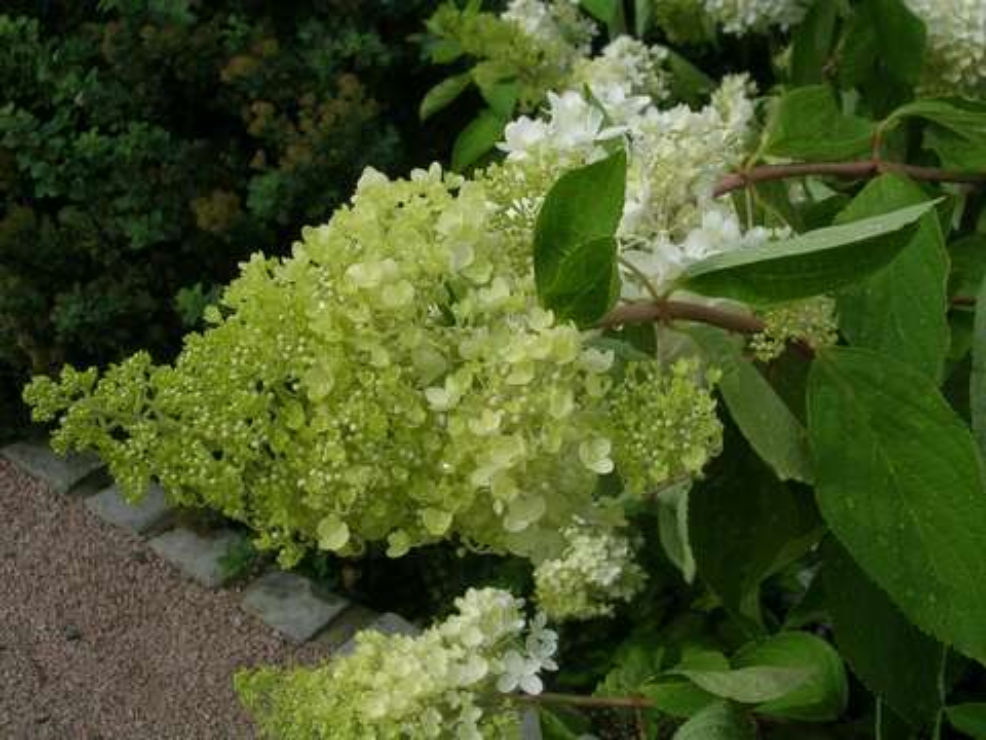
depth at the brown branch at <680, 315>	34.4 inches
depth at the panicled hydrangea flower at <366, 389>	31.6 inches
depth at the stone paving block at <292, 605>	103.6 inches
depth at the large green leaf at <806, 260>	31.5 inches
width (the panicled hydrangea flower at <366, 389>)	5.8 inches
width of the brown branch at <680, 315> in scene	0.3 inches
